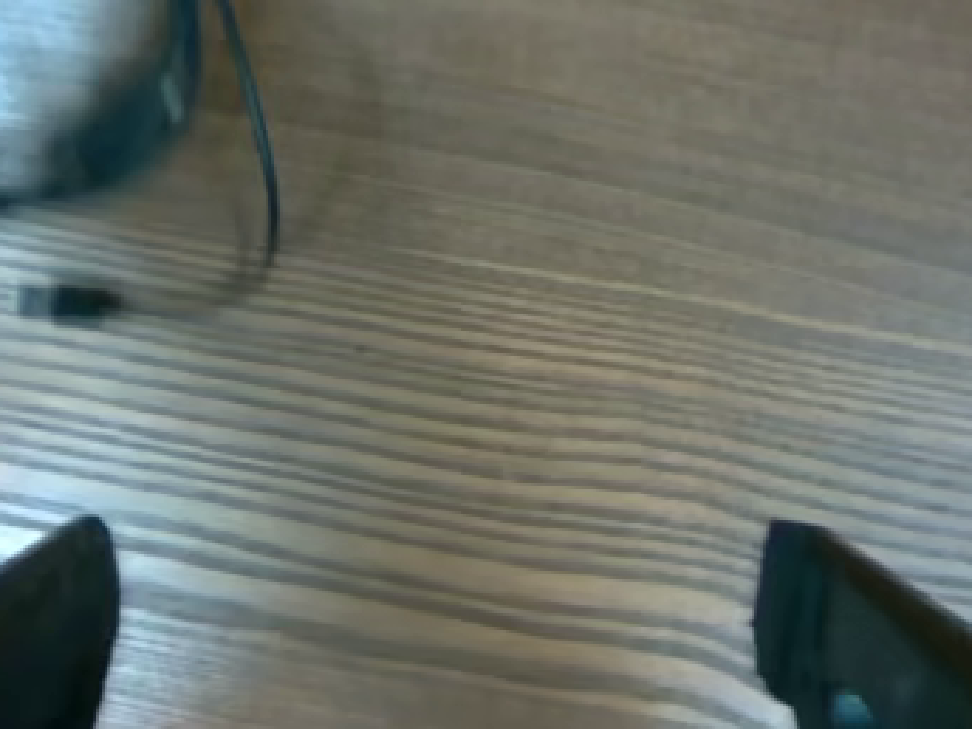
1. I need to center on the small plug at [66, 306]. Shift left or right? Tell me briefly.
Left, that's it.
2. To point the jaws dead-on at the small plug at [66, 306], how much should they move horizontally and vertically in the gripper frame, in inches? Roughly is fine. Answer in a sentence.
Shift 6 inches to the left and 4 inches down.
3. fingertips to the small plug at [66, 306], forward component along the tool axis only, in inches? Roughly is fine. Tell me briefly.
Roughly 9 inches.
